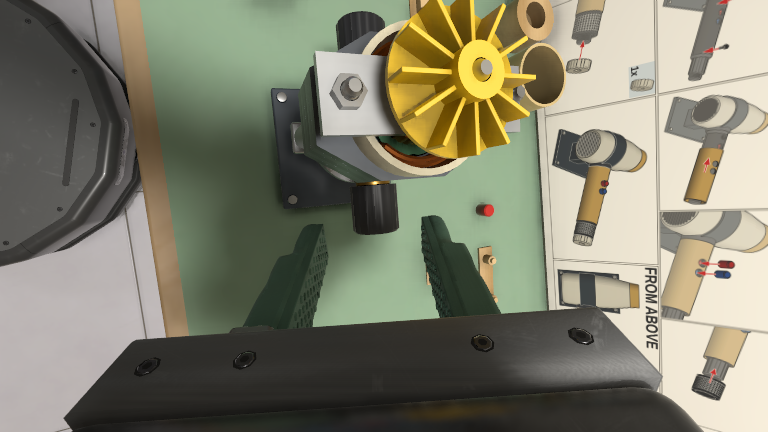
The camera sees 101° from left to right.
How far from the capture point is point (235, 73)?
23.2 centimetres

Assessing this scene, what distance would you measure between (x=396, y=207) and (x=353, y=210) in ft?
0.081

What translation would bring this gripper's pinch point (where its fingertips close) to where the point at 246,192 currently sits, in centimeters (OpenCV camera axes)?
(-9.8, -2.8, 7.7)

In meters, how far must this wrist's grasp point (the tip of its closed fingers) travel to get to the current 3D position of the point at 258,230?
0.123

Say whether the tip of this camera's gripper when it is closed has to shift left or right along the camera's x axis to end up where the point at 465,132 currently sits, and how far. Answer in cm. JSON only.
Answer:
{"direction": "right", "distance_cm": 3.0}

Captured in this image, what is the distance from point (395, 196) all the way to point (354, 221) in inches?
1.08

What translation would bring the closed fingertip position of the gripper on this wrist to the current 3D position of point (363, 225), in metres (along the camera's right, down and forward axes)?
(-0.006, -0.006, 0.013)

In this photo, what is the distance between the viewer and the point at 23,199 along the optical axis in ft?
1.933

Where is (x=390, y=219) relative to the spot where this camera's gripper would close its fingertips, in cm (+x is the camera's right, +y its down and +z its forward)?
(0.9, -0.9, 1.4)

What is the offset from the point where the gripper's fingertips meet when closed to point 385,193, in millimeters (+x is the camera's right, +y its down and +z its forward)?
(6, -23, 12)

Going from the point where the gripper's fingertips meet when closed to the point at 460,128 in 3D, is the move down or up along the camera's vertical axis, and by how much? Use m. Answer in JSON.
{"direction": "up", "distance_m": 0.038}

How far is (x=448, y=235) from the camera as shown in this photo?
0.459 feet

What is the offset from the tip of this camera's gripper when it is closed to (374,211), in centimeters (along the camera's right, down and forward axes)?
(0.0, -1.3, 1.0)

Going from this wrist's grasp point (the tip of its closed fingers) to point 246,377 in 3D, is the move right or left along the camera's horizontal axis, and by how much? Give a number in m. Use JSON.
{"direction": "left", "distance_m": 0.022}

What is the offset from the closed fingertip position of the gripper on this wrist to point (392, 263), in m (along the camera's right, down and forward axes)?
(0.013, 0.032, 0.126)

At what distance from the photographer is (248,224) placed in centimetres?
24.3

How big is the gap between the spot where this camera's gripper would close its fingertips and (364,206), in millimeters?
20

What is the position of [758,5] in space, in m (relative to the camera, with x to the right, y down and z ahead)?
(0.271, -0.152, 0.232)

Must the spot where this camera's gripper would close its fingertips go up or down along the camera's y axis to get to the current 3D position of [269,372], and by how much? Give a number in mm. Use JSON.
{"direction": "down", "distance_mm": 21}

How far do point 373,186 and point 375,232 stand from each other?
0.99 inches
